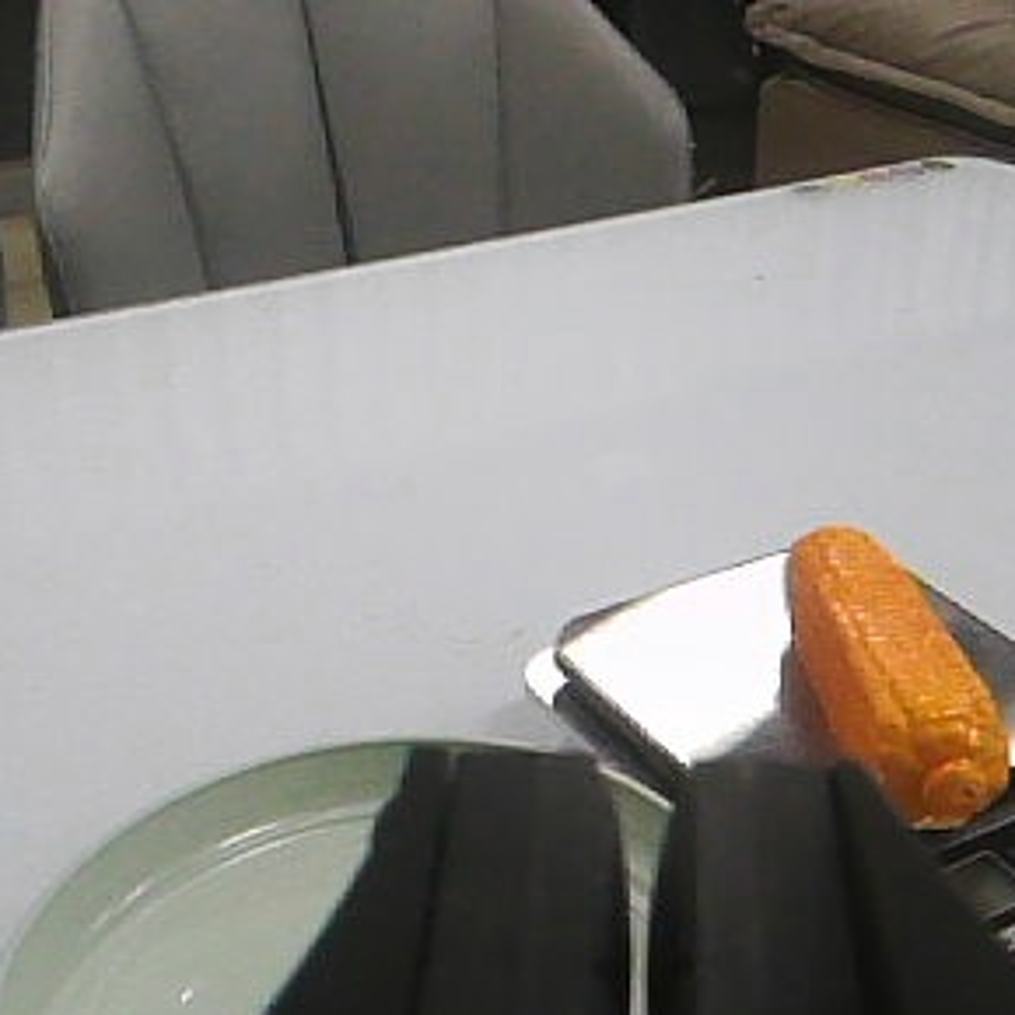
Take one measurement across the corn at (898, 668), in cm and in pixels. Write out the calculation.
Actual size ≈ 4.3 cm
Edges: (827, 718), (948, 635)
Apparent size = √((948 − 827)² + (718 − 635)²) = 147 px
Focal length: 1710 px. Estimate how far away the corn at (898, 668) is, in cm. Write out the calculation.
Distance from the camera = focal length × actual size ÷ apparent size = 1710 × 4.3 ÷ 147 = 50.0 cm
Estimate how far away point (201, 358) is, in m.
0.865
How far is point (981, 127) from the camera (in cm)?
177.2
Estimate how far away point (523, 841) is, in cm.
10.2
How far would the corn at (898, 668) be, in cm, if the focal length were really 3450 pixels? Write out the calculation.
Distance from the camera = focal length × actual size ÷ apparent size = 3450 × 4.3 ÷ 147 = 100.9 cm
